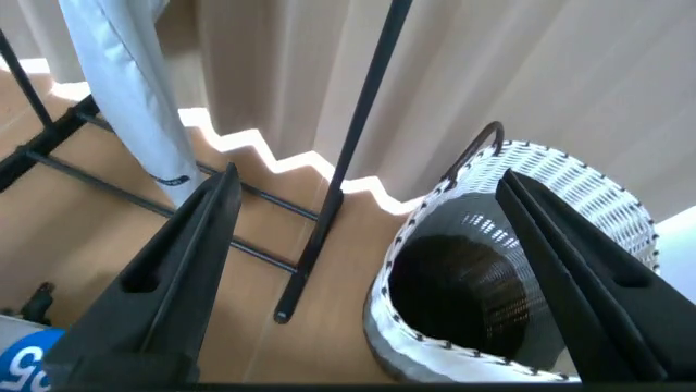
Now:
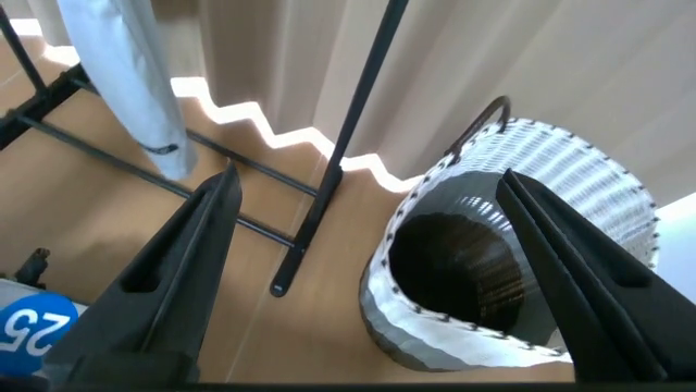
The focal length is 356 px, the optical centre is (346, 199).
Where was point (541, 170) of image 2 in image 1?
hidden
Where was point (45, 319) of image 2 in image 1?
hidden
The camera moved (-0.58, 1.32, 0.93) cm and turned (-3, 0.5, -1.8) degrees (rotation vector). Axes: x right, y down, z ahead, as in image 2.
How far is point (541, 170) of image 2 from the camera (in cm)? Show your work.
Same point in image 1: hidden, so can't triangulate
Depth: about 69.0 cm
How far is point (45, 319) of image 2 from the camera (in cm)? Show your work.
Same point in image 1: hidden, so can't triangulate
Depth: about 47.0 cm
